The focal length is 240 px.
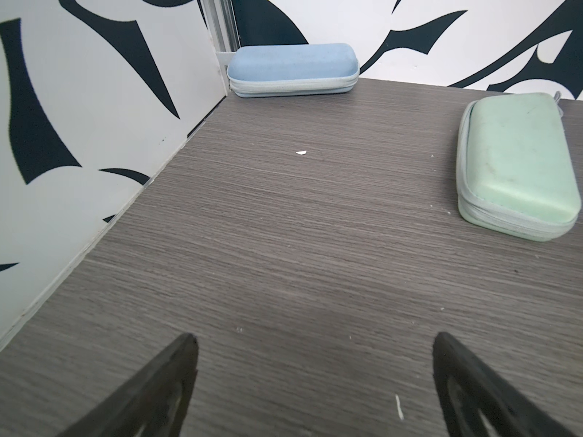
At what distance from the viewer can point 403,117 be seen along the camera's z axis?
307mm

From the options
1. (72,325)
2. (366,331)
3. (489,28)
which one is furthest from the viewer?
(489,28)

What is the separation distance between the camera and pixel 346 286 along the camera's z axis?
0.570 ft

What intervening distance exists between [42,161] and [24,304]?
120mm

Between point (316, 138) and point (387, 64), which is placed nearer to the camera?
point (316, 138)

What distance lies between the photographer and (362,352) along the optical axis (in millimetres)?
147

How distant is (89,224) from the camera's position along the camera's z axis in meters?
0.28

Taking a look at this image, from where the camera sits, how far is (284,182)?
9.65 inches

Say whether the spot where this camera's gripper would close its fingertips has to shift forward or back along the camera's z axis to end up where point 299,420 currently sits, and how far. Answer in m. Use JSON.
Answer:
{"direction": "forward", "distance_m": 0.036}

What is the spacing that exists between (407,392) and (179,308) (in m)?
0.15

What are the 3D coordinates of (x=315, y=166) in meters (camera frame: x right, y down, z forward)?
(0.025, -0.051, 0.256)

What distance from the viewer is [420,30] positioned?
32.4 cm

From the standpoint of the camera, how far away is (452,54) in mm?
331

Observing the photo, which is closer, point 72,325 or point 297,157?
point 72,325

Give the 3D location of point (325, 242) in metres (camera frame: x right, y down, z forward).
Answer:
(0.028, 0.018, 0.197)

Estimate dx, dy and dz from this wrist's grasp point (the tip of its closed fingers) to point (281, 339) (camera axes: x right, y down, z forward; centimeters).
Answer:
(-1.1, 2.2, 6.1)

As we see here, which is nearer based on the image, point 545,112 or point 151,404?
point 151,404

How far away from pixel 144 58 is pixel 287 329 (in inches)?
12.92

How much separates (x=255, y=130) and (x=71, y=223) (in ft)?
0.69

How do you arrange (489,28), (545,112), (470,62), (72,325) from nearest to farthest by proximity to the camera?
1. (72,325)
2. (545,112)
3. (489,28)
4. (470,62)

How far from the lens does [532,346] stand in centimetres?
14.0

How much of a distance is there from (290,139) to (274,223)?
12.0 cm

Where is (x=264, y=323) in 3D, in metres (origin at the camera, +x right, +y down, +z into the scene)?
(-0.017, 0.064, 0.163)

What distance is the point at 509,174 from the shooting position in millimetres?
172

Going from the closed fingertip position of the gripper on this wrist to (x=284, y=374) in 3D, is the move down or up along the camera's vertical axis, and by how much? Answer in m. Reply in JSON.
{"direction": "down", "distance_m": 0.036}

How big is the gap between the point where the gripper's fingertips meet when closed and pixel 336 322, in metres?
0.07

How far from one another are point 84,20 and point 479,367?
369 mm
